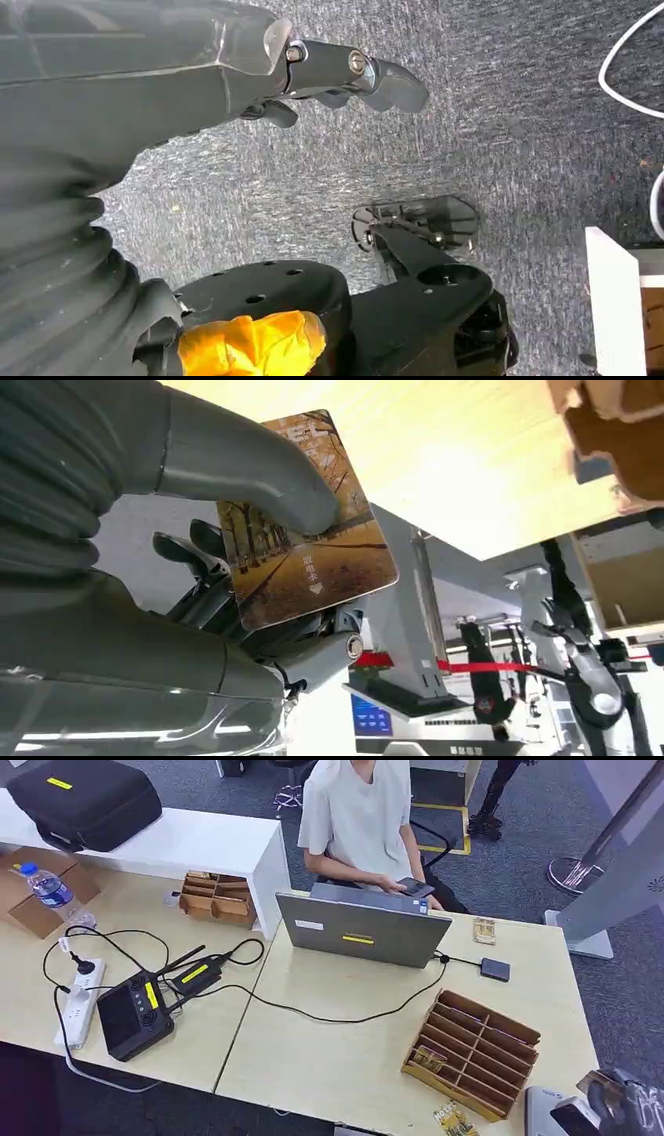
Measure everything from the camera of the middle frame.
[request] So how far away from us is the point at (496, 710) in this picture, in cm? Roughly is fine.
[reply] Looks like 434 cm.
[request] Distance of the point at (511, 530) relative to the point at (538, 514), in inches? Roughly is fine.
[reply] It's about 2 in.
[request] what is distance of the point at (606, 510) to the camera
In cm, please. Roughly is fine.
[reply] Looks like 44 cm.
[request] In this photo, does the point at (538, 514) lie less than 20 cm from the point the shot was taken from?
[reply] no
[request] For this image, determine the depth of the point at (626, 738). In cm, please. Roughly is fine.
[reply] Approximately 135 cm.
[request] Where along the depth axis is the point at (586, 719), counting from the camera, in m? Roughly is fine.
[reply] About 1.46 m from the camera.
